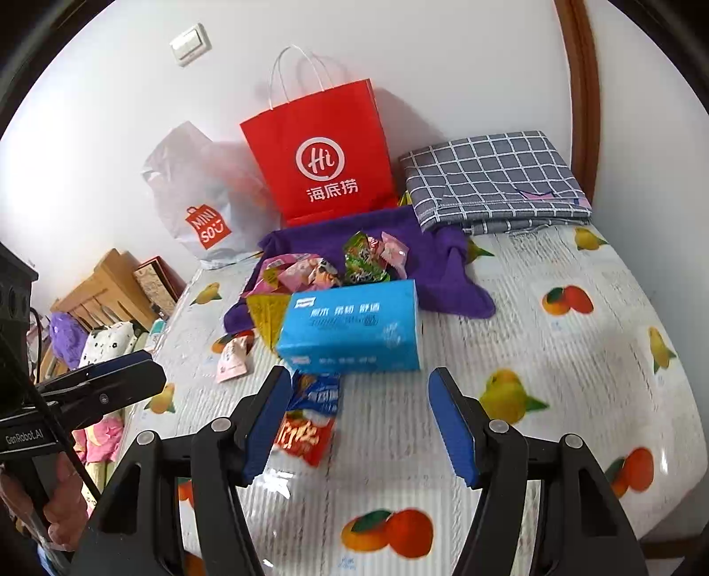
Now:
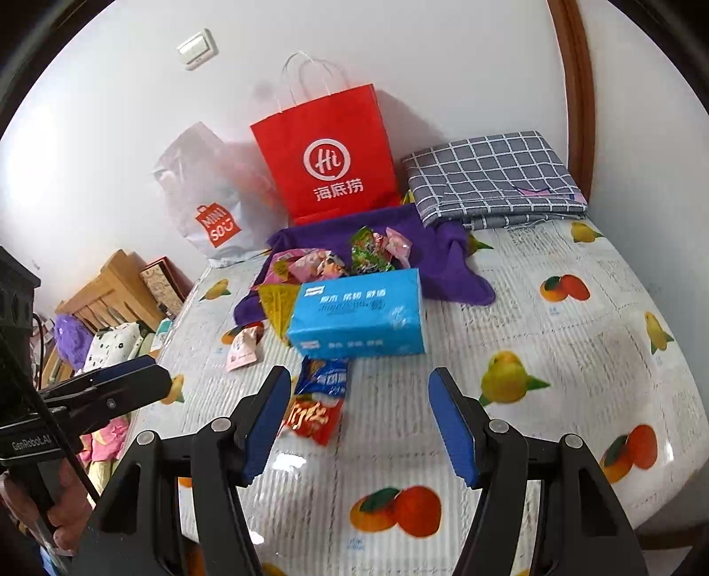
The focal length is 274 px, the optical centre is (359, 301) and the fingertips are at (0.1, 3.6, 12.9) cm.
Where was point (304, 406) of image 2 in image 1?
[294, 425]
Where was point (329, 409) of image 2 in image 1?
[319, 428]
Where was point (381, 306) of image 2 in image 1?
[375, 322]
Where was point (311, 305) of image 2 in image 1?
[301, 319]
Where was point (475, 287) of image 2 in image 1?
[474, 298]
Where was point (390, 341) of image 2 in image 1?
[384, 358]
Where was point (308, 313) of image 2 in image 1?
[298, 327]
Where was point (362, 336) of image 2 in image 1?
[354, 352]
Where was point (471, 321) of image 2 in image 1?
[469, 335]
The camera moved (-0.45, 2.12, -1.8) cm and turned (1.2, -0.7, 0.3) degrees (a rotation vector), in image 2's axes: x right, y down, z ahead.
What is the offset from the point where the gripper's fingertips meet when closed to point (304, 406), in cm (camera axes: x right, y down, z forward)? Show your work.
Same point in image 1: (294, 425)
Lens distortion: too large to triangulate
Depth by eye ≈ 26.9 cm
Right of the camera ≈ -5.9 cm
Down from the camera ≈ 11.1 cm
Offset = (right, down, depth) - fingertips = (-5.9, 11.1, 26.9) - (0.1, 3.6, 12.9) = (-6.0, 7.5, 14.0) cm
Is that point where the fingertips would close? no
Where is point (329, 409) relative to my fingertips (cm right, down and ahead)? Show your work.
Same point in image 1: (319, 428)
Lens distortion: too large to triangulate
Depth by eye ≈ 26.6 cm
Right of the camera ≈ -3.2 cm
Down from the camera ≈ 11.2 cm
Offset = (right, down, depth) - fingertips = (-3.2, 11.2, 26.6) - (0.1, 3.6, 12.9) = (-3.3, 7.6, 13.7) cm
Is that point where the fingertips would close? no
